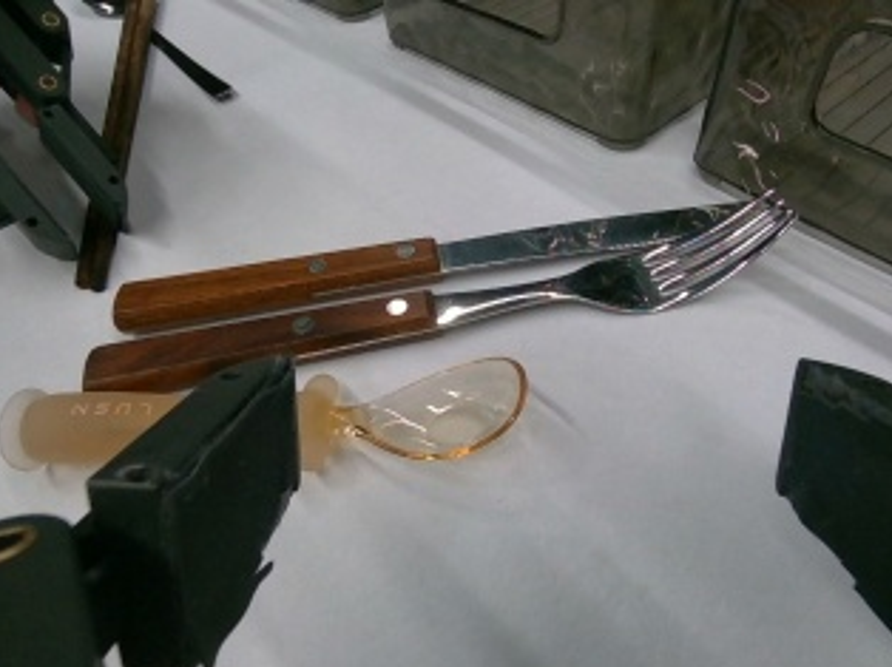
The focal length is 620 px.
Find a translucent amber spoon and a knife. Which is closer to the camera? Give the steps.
Translucent amber spoon: pixel (441, 418), depth ≈ 15.7 cm
Knife: pixel (191, 299), depth ≈ 18.0 cm
Compare the depths: 15.7 < 18.0
Answer: translucent amber spoon
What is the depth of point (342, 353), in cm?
17.6
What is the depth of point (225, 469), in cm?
7.1
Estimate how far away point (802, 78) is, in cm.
16.9
